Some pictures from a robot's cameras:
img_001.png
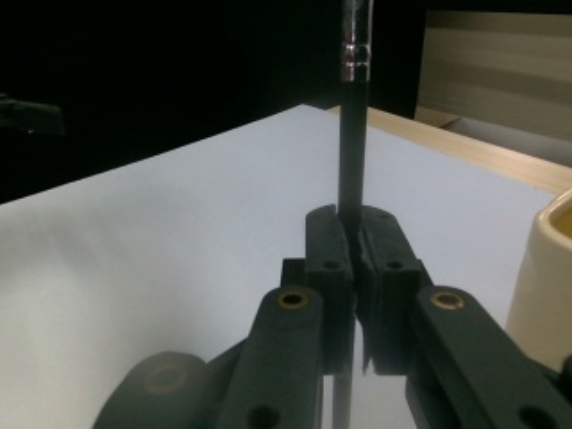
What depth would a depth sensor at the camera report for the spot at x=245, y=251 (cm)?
34.1
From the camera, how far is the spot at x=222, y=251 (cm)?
34.6
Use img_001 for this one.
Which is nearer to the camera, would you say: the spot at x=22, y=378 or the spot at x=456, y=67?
spot at x=22, y=378
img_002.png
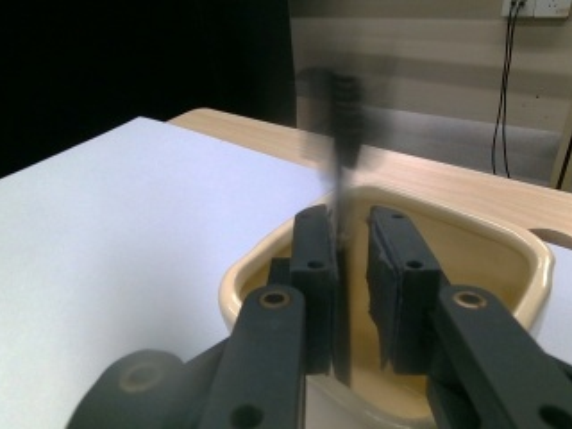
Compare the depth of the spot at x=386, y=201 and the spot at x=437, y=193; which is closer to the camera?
spot at x=386, y=201
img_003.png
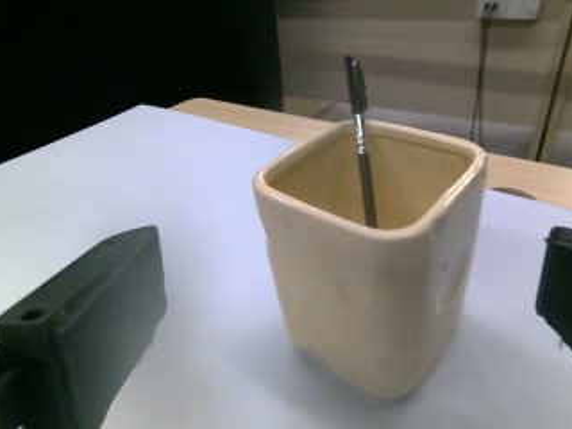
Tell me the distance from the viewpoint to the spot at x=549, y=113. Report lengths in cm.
117.8
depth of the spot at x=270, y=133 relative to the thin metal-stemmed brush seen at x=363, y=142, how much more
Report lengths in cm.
32.6
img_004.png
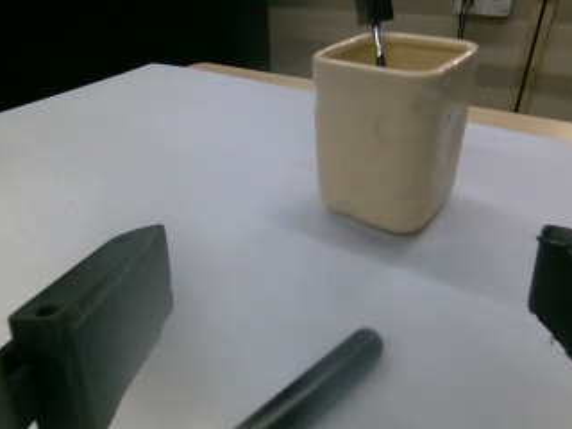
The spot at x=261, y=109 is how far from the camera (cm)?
46.0
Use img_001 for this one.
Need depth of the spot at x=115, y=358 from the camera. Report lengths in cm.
26.6
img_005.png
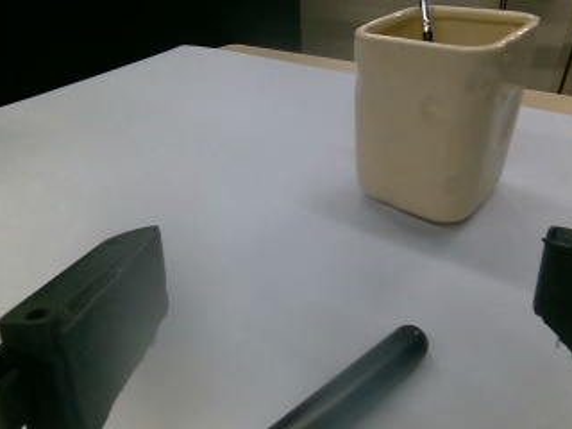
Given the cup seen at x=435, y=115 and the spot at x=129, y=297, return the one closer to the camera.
spot at x=129, y=297
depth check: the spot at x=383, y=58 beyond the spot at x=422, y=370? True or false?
true
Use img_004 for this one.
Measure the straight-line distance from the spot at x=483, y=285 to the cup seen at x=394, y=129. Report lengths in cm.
10.2
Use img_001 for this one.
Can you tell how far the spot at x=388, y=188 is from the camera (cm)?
39.2
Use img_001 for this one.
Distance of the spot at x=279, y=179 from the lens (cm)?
43.9
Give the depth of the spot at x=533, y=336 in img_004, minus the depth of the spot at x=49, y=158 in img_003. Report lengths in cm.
-32.4
